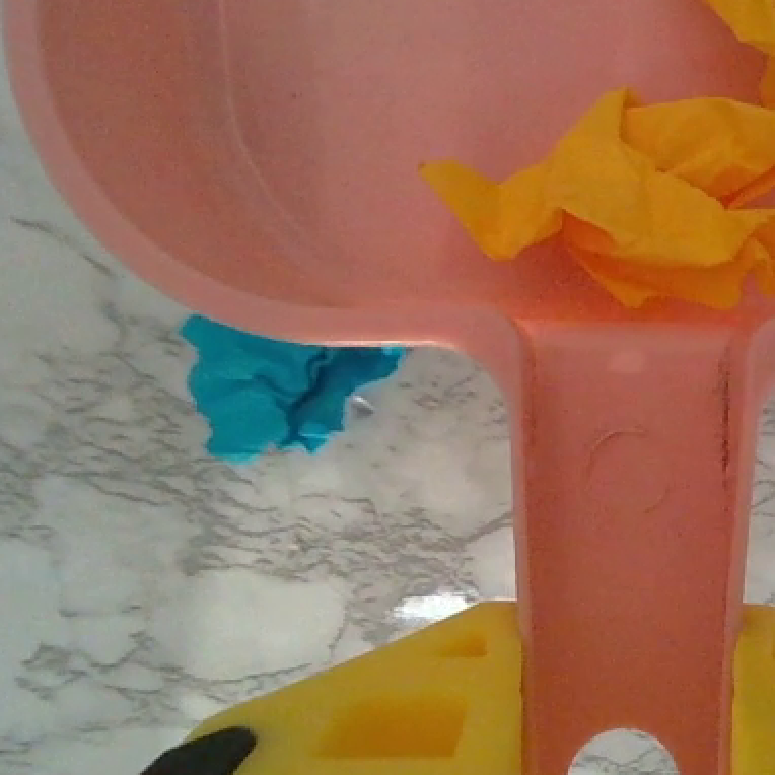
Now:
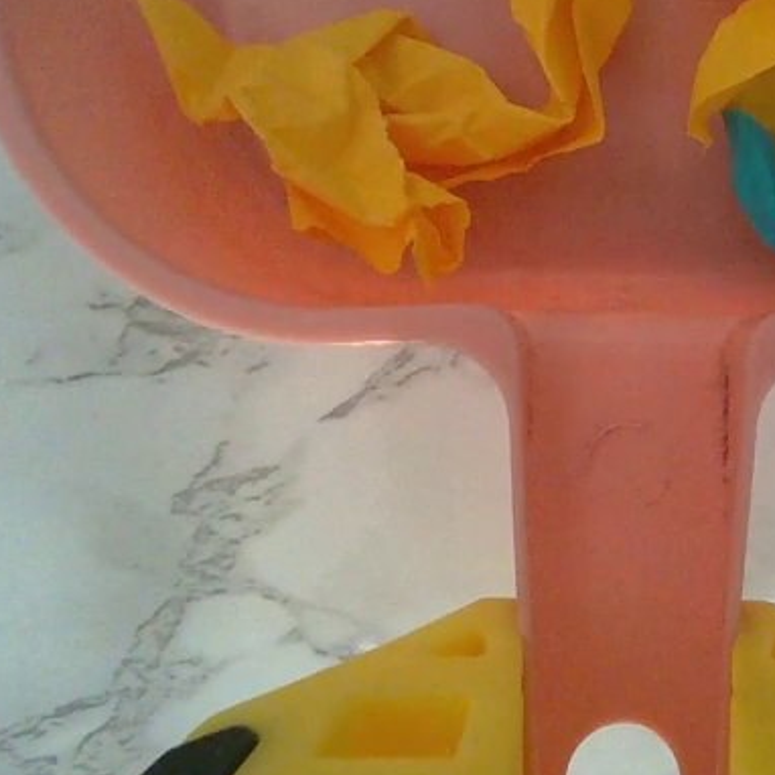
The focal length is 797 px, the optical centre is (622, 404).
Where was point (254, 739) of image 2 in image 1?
on the gripper
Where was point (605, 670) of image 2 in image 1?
moved
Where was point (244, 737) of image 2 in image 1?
on the gripper
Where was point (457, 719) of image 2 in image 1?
on the gripper
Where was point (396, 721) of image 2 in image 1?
on the gripper
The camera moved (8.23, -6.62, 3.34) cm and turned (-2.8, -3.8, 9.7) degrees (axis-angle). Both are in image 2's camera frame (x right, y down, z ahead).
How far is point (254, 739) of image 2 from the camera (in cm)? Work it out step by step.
Same point in image 1: it moves with the camera, so can't triangulate
Depth ≈ 6.6 cm
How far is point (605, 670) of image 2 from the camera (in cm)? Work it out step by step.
Same point in image 1: it moved, so can't triangulate
Depth ≈ 8.8 cm
